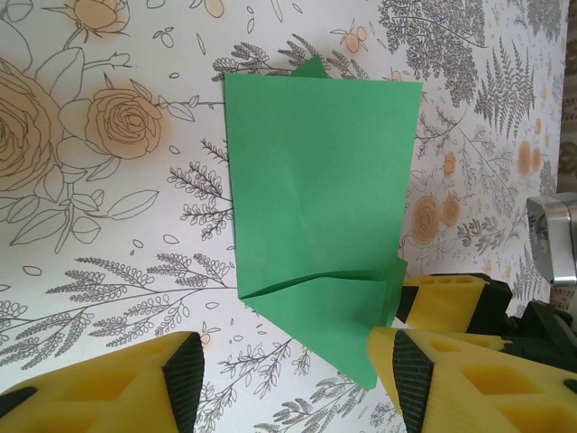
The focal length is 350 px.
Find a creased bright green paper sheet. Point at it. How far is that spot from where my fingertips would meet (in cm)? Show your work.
Where the fingertips would meet: pixel (298, 345), depth ≈ 9.4 cm
Creased bright green paper sheet: pixel (321, 146), depth ≈ 17.4 cm
Forward = object depth - fingertip depth = 17.4 - 9.4 = 8.0 cm
Right of the fingertips ≈ 1.3 cm
Down from the fingertips ≈ -6.9 cm
Total distance = √(forward² + right² + down²) = √(8.0² + 1.3² + (-6.9)²) = 10.6 cm
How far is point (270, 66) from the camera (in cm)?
17.1
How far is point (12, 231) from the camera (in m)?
0.113
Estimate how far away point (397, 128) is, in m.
0.176
